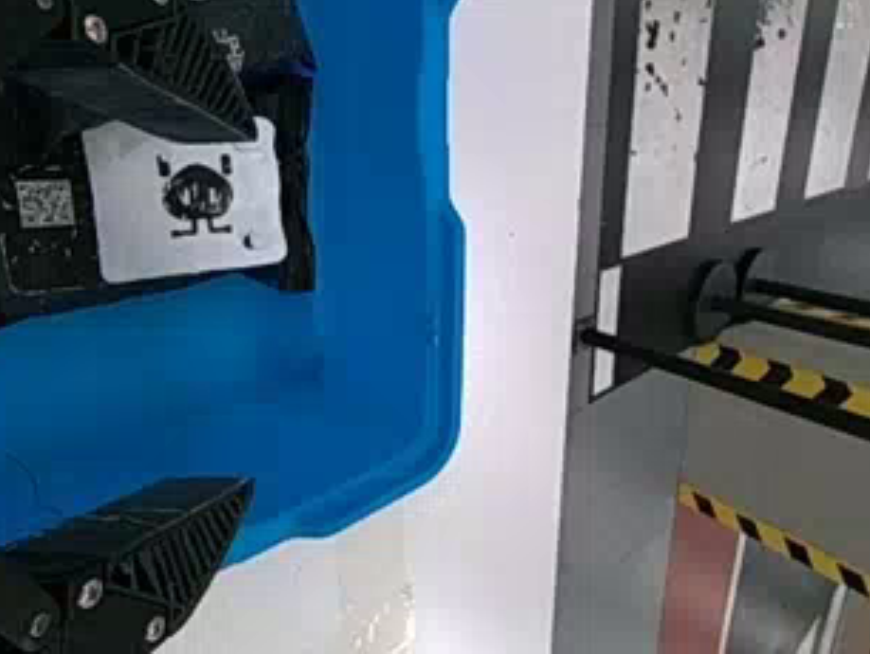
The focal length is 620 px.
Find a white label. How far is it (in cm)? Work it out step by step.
Pixel: (186, 194)
Endpoints: (94, 206), (281, 182)
Size in pixels = sqrt((281 - 94)**2 + (206 - 182)**2) = 189 px
True size ~ 5.9 cm
Depth = focal length * true size / size in pixels = 620 * 5.9 / 189 = 19.4 cm
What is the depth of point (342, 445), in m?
0.274
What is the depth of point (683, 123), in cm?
194.7
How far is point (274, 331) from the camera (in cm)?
29.1
